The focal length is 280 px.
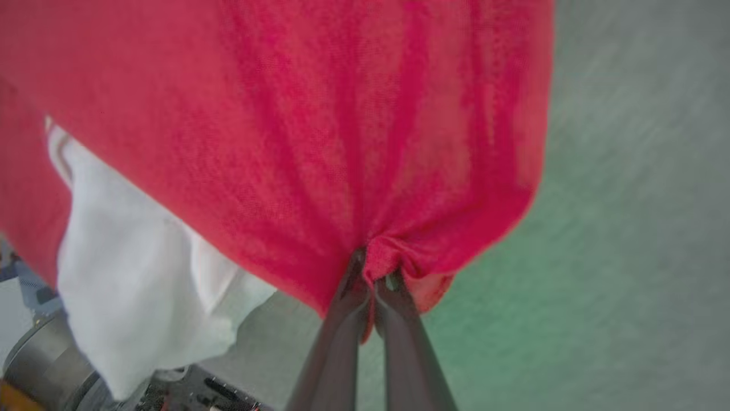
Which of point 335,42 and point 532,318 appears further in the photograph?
point 532,318

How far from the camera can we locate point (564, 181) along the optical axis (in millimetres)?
106

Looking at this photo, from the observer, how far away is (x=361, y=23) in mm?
91

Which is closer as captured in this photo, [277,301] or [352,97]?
[352,97]

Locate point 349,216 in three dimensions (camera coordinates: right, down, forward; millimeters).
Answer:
(-5, 5, 108)

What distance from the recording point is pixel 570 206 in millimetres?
109

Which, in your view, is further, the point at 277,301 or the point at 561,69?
the point at 277,301

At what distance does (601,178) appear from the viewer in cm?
10.3

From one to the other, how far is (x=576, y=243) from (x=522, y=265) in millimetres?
23

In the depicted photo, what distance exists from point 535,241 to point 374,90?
0.295ft

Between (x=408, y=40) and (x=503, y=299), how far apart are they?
11.7 centimetres

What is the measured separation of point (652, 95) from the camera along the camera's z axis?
3.57 inches

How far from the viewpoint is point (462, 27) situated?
8.8cm

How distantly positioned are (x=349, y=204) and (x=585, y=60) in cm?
9.3

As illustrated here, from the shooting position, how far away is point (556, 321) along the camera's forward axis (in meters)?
0.13

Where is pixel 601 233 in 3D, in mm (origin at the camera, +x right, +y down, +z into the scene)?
(96, 12, 111)

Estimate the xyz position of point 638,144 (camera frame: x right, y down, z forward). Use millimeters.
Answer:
(98, -21, 97)

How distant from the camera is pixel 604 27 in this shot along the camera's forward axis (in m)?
0.09

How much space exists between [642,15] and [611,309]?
115mm

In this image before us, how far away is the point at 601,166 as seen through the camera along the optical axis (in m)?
0.10
